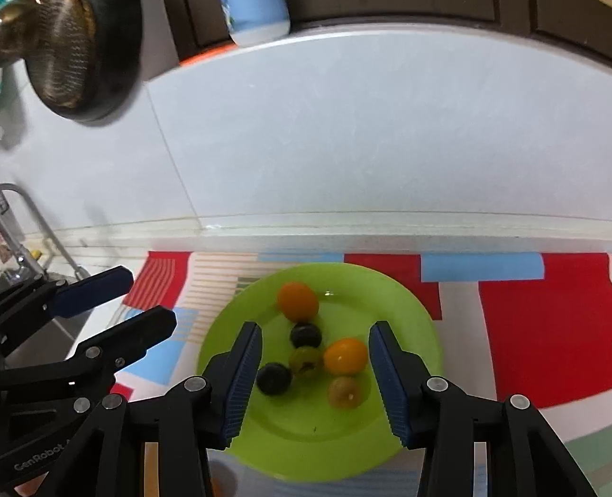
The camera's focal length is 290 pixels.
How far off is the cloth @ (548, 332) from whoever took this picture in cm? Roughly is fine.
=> 21
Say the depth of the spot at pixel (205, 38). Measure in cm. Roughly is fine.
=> 26
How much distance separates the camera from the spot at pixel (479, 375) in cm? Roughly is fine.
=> 21
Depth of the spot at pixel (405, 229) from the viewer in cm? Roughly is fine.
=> 30
